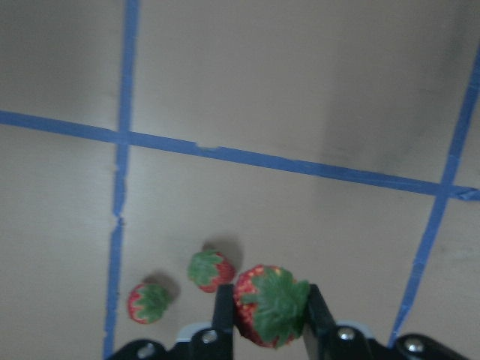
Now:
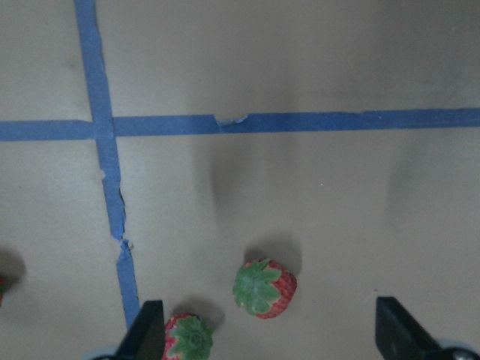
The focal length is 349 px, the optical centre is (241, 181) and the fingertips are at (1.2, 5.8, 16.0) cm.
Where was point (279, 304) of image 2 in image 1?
[216, 281]
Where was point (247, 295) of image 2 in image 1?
[196, 270]
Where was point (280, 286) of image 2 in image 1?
[220, 268]
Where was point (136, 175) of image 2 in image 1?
[138, 173]
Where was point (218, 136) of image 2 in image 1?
[197, 157]
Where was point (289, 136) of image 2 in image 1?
[243, 166]
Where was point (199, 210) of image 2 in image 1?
[176, 206]
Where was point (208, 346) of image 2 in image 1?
[163, 307]
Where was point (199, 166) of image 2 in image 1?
[181, 175]
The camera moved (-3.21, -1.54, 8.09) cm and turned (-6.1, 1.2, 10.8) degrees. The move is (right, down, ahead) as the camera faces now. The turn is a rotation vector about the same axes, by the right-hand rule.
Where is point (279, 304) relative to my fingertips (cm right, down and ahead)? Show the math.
Same point in image 1: (216, 281)
Lens distortion: small
Without the rotation = (216, 281) rotated by (6.1, -1.2, -10.8) degrees = (225, 246)
Disparity in y = 246 - 304 = -58 px
Pixels from centre = 246 - 181 = 65 px
Depth = (focal length * move down - pixels from centre * move ahead) / disparity = (349 * (-1.54) - 65 * 8.09) / (-58) = (-537.46 - 525.85) / (-58) = -1063.31 / (-58) = 18.3 cm
Right of the camera = (x - centre x) * depth / focal length = (279 - 241) * 18.3 / 349 = 2.0 cm
Down from the camera = (y - centre y) * depth / focal length = (304 - 181) * 18.3 / 349 = 6.4 cm
Offset = (right, down, depth) - fingertips = (2.0, 6.4, 18.3) - (1.2, 5.8, 16.0) = (0.8, 0.6, 2.3) cm
Is that point where the fingertips would close? no
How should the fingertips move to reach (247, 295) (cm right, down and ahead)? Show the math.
Same point in image 1: (196, 270)
Lens distortion: small
Without the rotation = (196, 270) rotated by (6.1, -1.2, -10.8) degrees = (203, 239)
Disparity in y = 239 - 295 = -56 px
Pixels from centre = 239 - 181 = 58 px
Depth = (focal length * move down - pixels from centre * move ahead) / disparity = (349 * (-1.54) - 58 * 8.09) / (-56) = (-537.46 - 469.22) / (-56) = -1006.68 / (-56) = 18.0 cm
Right of the camera = (x - centre x) * depth / focal length = (247 - 241) * 18.0 / 349 = 0.3 cm
Down from the camera = (y - centre y) * depth / focal length = (295 - 181) * 18.0 / 349 = 5.9 cm
Offset = (right, down, depth) - fingertips = (0.3, 5.9, 18.0) - (1.2, 5.8, 16.0) = (-0.9, 0.1, 2.0) cm
Is that point where the fingertips would close? no
